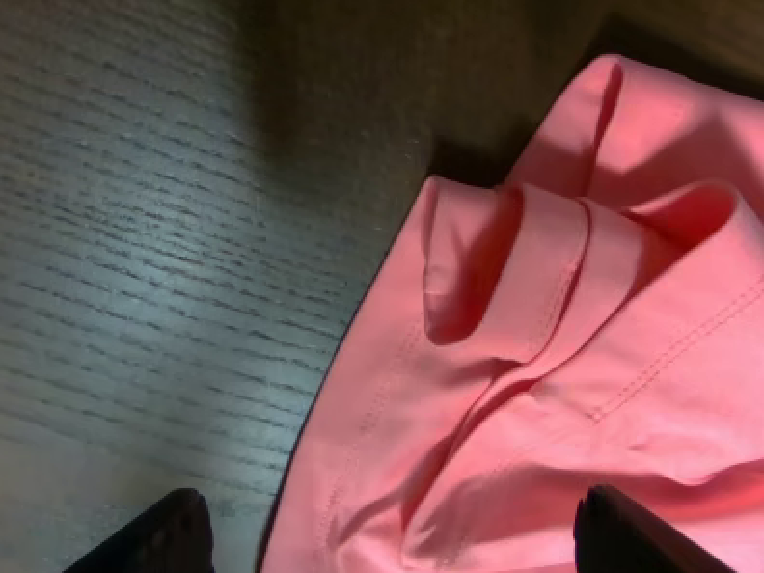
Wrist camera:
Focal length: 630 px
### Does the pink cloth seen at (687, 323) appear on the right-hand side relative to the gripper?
Yep.

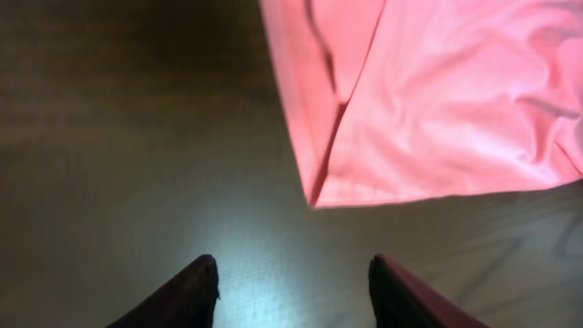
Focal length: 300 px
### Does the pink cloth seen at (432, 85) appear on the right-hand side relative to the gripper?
Yep.

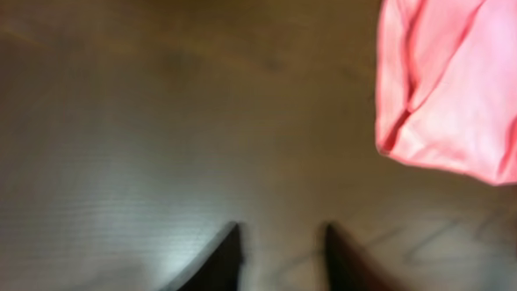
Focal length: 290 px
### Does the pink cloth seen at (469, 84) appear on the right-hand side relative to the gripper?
Yep.

